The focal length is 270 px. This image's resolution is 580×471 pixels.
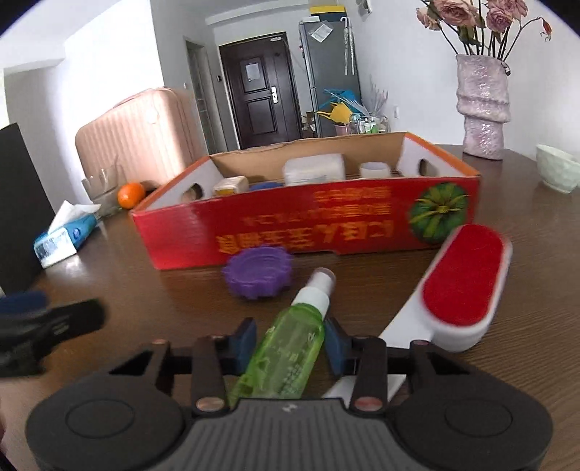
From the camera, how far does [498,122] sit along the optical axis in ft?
1.272

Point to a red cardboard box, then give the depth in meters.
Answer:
[290,232], 0.225 meters

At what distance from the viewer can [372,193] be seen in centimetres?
19.7

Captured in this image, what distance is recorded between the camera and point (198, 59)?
117.46 inches

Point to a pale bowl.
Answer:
(556, 172)

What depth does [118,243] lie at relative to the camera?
35.8cm

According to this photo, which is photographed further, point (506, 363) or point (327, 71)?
point (327, 71)

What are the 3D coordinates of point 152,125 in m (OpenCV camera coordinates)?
(-0.295, -0.290, 0.463)

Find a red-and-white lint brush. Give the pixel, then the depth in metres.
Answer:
[462,279], 0.147 metres

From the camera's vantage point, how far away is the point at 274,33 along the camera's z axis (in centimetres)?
327.7

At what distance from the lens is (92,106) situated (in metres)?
2.065

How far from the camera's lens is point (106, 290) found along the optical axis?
0.254 m

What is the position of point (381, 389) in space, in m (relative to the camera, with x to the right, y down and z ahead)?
(0.024, 0.033, 0.062)

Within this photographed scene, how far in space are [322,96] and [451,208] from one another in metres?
2.938

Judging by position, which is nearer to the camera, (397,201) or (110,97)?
(397,201)

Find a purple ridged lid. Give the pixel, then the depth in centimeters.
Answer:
[258,276], 19.8 centimeters

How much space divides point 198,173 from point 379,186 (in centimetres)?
27.5

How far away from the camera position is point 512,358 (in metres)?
0.118

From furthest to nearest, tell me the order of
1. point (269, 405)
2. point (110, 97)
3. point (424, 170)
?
point (110, 97)
point (424, 170)
point (269, 405)

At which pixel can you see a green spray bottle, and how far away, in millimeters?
(295, 344), 114 millimeters

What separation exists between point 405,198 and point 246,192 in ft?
0.414

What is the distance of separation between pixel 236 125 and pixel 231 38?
5.517 ft

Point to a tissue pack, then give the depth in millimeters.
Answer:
(65, 236), 348 millimeters
